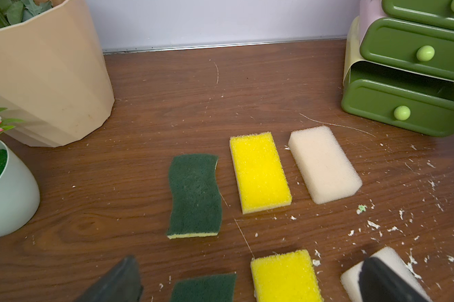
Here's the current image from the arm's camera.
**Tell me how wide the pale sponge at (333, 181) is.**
roughly 7.5cm

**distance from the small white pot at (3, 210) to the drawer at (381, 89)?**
roughly 54.2cm

